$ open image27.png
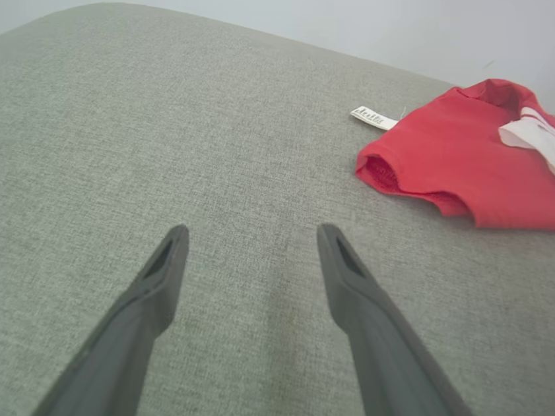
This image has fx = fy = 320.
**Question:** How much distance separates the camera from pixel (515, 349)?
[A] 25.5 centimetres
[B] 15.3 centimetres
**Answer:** B

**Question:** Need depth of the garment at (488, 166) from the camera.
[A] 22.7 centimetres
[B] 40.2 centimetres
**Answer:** A

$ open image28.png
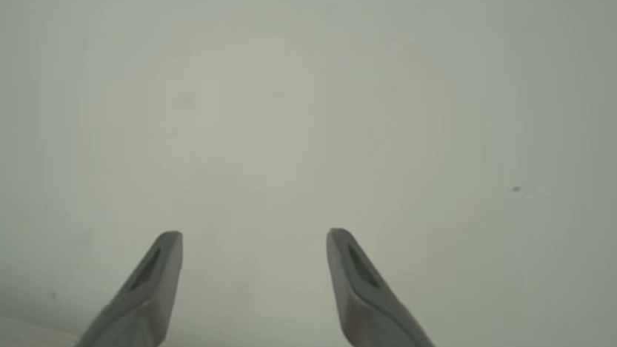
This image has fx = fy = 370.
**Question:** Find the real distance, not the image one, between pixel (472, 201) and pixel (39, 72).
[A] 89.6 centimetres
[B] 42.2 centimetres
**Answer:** B

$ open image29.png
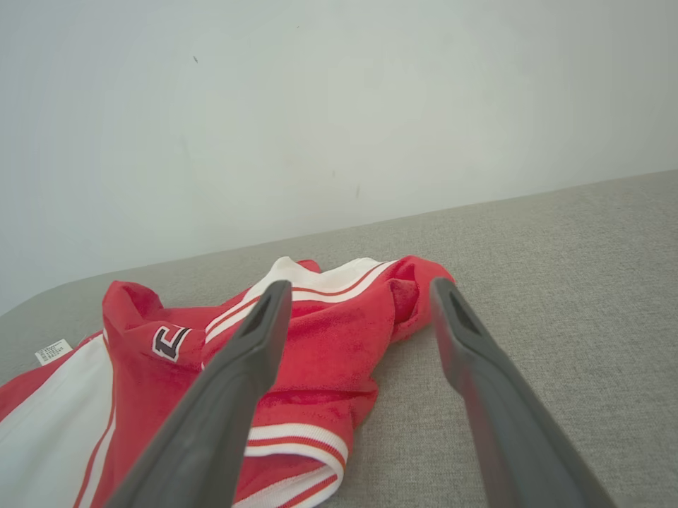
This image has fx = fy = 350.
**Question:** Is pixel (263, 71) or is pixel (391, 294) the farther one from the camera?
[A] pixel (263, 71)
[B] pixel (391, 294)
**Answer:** A

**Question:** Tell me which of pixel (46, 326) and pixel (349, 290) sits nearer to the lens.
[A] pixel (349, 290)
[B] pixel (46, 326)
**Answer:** A

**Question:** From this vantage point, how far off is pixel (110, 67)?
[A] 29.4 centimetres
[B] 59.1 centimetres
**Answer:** B

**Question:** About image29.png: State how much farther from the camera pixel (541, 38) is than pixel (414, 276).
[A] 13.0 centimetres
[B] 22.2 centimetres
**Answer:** B

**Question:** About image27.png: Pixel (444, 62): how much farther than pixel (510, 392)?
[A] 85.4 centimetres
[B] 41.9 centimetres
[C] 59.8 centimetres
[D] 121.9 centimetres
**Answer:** B

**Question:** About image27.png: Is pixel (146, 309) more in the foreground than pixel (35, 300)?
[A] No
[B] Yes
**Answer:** B

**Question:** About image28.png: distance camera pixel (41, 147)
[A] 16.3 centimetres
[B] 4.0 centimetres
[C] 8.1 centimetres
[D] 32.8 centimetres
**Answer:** D

